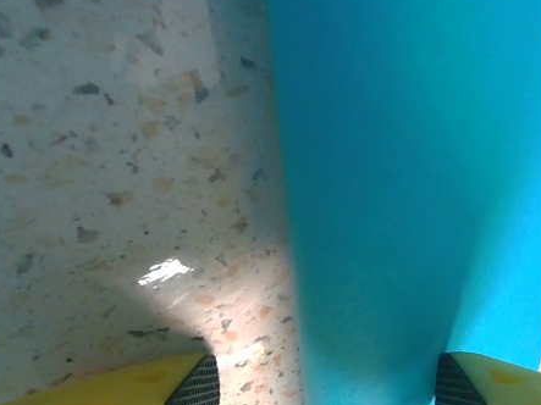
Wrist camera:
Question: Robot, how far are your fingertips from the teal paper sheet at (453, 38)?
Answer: The fingertips are 0.065m from the teal paper sheet at (453, 38).

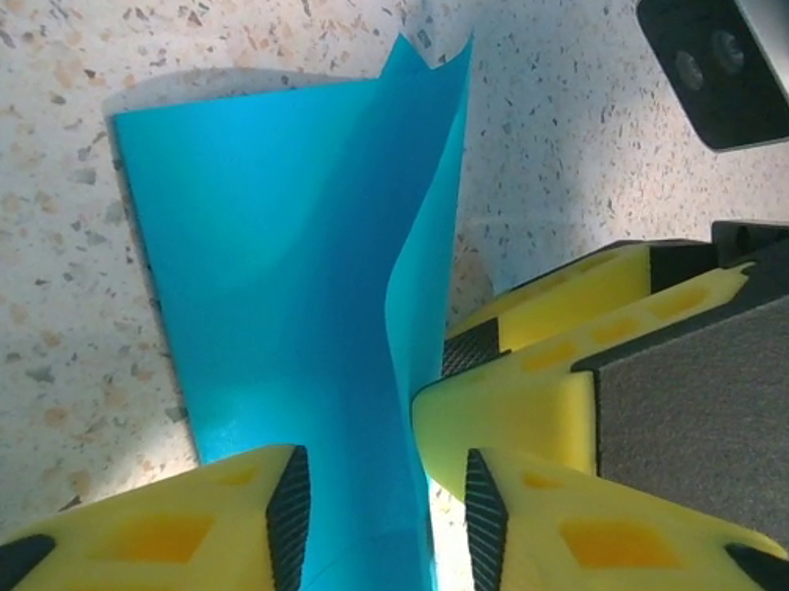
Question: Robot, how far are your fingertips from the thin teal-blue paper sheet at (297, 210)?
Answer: The fingertips are 0.051m from the thin teal-blue paper sheet at (297, 210).

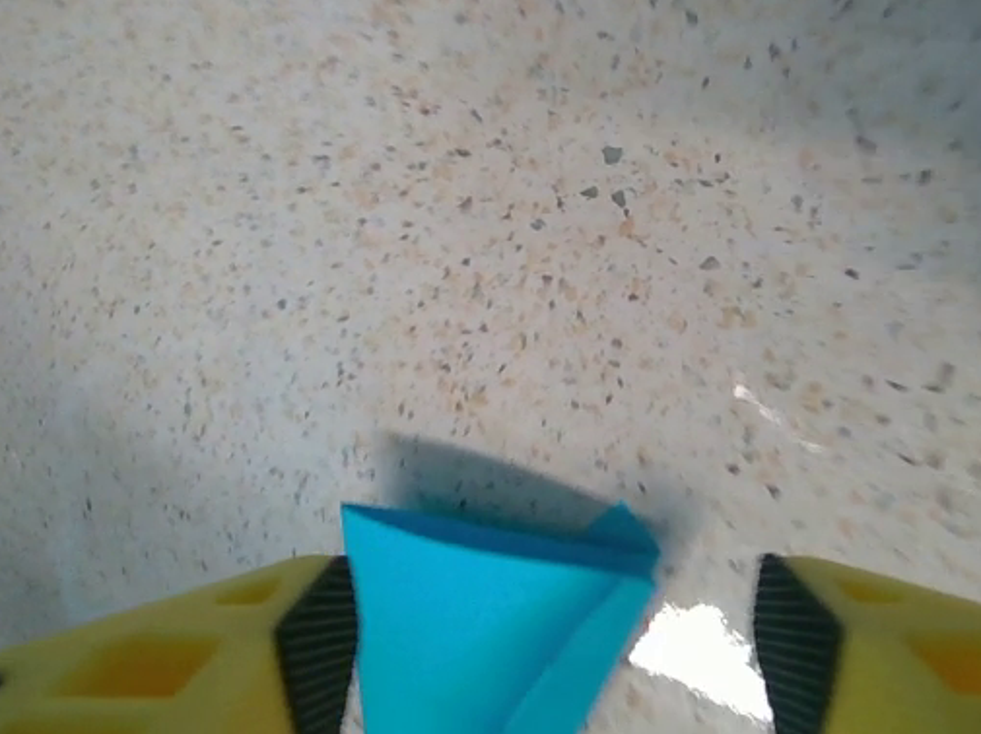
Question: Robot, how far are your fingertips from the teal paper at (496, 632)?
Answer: The fingertips are 0.074m from the teal paper at (496, 632).

